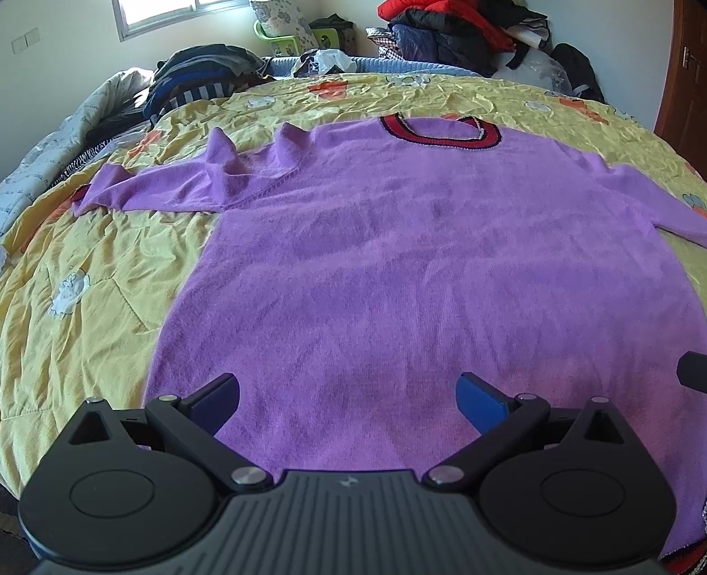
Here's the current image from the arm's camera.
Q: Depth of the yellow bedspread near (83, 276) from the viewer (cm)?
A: 27.7
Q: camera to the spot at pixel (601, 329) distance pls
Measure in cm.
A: 19.5
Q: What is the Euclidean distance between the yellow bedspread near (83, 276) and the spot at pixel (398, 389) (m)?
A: 0.338
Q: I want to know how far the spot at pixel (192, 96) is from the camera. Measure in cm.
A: 62.8
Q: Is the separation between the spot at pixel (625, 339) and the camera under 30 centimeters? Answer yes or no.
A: Yes
